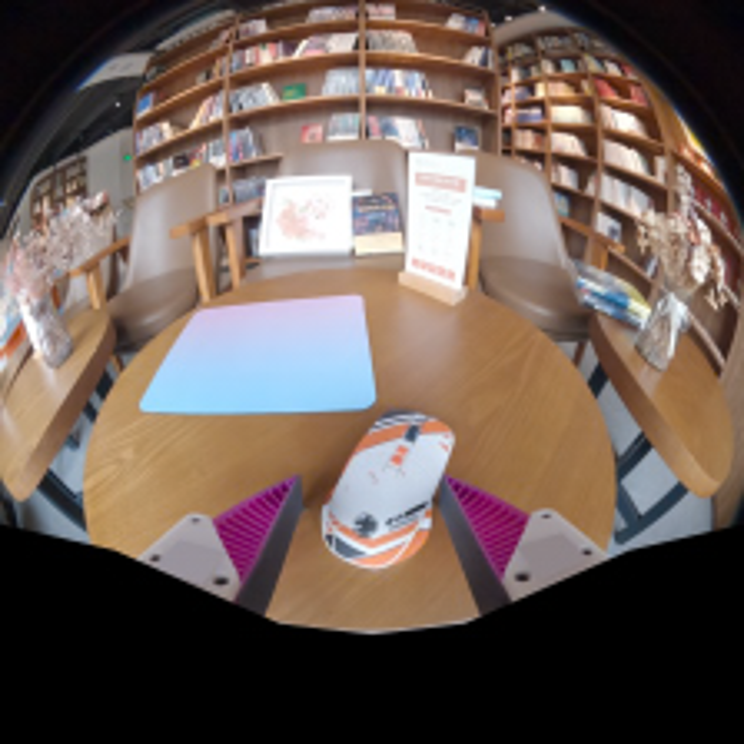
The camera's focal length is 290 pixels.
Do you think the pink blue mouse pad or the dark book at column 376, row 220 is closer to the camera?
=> That would be the pink blue mouse pad.
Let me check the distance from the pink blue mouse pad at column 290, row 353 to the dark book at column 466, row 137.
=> Close to 77.2 inches.
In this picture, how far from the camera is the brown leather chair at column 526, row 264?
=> It's roughly 33.6 inches from the lens.
